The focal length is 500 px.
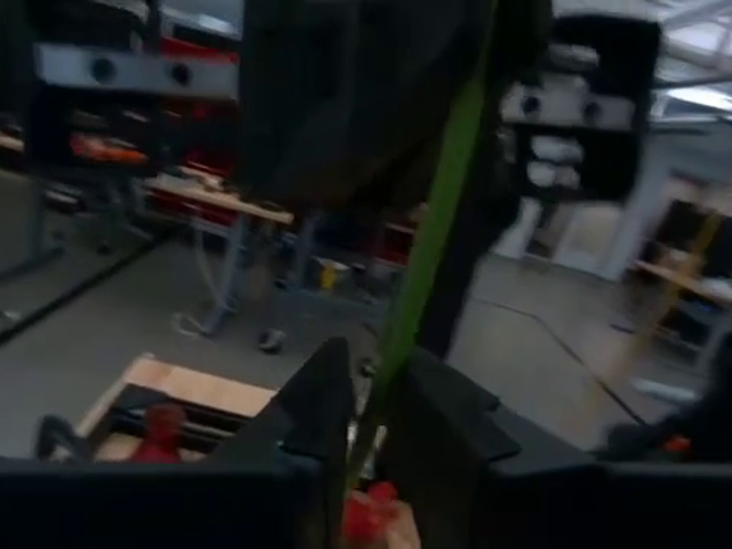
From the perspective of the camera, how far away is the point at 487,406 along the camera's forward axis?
0.07 meters

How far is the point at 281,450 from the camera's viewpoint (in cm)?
6.0

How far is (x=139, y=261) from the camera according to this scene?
3.55m

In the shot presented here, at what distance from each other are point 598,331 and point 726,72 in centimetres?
255.5

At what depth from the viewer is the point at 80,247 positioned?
3.46 m

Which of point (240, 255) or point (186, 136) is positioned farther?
point (240, 255)

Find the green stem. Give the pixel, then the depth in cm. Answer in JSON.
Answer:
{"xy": [423, 288], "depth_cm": 9.1}

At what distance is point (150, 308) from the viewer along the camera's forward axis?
2923 millimetres

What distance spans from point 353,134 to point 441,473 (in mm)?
62

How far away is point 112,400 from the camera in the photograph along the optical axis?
0.62 metres

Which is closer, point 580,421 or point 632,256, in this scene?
point 580,421

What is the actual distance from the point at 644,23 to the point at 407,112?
4.61 inches

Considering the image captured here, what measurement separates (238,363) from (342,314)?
1.20 metres

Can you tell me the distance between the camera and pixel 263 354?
2.79 m

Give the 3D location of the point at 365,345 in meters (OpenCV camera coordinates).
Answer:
(-0.012, 0.470, 3.276)

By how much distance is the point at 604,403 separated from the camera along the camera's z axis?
3.53 metres

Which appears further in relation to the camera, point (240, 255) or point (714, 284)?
point (714, 284)

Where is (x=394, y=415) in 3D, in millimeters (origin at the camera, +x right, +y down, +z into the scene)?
(6, 29, 101)
